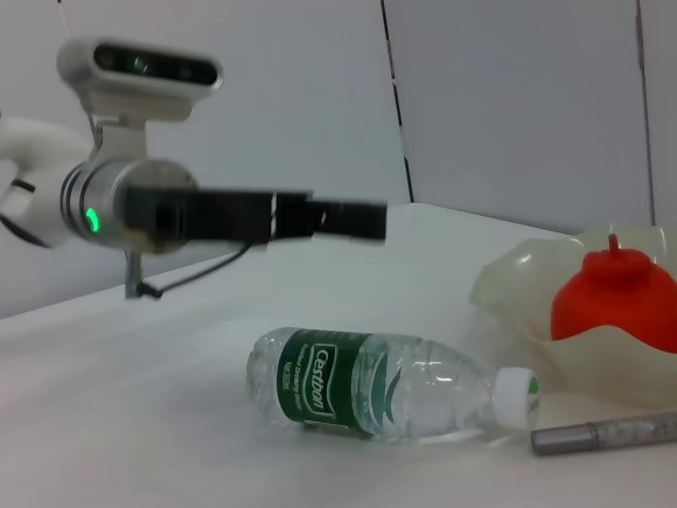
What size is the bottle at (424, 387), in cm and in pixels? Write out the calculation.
Actual span ≈ 17.7 cm
Opposite edges: (248, 377), (538, 395)
Span in the image = sqrt((538 - 248)^2 + (395 - 377)^2) = 291 px
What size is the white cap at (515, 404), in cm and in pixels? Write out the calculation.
Actual span ≈ 3.2 cm
Opposite edges: (515, 368), (515, 429)
Span in the image = 429 - 368 = 61 px
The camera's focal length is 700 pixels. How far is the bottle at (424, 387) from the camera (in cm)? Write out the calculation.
Distance from the camera = focal length * actual span / span in the image = 700 * 17.7 / 291 = 42.6 cm
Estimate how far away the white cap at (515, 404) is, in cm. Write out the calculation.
Distance from the camera = focal length * actual span / span in the image = 700 * 3.2 / 61 = 36.7 cm
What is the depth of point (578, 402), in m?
0.430
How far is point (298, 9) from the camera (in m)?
0.911
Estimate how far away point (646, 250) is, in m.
0.537
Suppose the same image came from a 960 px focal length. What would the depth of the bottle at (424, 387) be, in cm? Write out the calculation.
Distance from the camera = focal length * actual span / span in the image = 960 * 17.7 / 291 = 58.4 cm
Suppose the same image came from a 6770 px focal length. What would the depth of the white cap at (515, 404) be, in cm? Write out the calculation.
Distance from the camera = focal length * actual span / span in the image = 6770 * 3.2 / 61 = 355.1 cm
